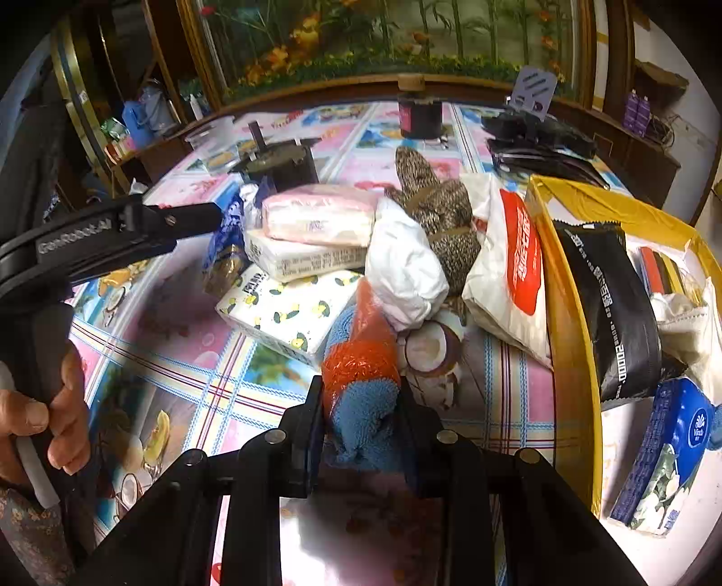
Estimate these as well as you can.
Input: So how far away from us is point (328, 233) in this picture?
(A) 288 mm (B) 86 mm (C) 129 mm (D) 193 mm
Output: (C)
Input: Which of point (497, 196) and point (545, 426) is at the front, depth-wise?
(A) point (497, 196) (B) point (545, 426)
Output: (B)
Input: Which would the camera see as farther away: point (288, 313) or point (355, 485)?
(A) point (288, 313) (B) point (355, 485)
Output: (A)
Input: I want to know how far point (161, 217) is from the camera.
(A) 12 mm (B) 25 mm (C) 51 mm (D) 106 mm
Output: (D)
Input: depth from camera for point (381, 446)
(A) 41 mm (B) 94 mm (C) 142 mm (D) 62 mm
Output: (B)
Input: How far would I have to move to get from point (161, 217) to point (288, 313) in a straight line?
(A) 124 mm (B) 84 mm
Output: (B)
